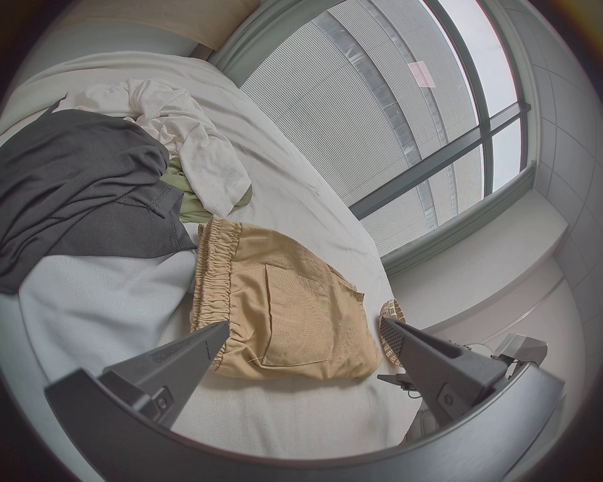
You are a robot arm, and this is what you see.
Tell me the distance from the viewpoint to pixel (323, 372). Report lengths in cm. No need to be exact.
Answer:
20 cm, roughly.
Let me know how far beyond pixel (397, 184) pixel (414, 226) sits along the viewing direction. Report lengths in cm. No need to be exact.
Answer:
Approximately 27 cm.
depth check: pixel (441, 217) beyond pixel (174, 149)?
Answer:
Yes
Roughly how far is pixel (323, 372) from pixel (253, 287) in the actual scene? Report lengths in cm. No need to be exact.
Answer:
Best guess: 17 cm.
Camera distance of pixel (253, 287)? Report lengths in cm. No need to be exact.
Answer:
The depth is 16 cm.
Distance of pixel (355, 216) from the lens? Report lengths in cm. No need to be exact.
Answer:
Roughly 142 cm from the viewpoint.
